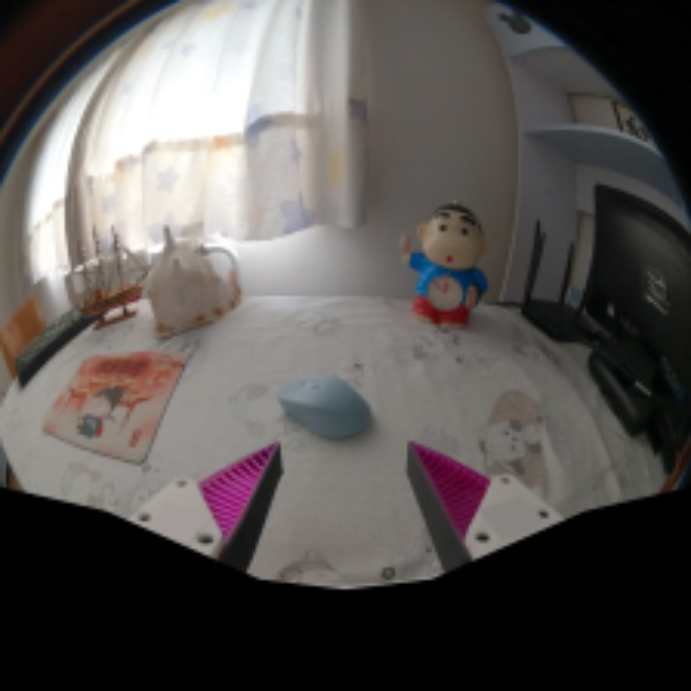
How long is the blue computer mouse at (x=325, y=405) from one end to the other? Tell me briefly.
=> Looks like 8.5 cm.
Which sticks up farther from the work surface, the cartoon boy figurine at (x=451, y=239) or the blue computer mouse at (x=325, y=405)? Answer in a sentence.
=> It's the cartoon boy figurine.
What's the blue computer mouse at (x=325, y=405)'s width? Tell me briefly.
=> Roughly 6.0 cm.
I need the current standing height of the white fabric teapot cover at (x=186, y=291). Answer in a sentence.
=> It stands 13.6 cm high.
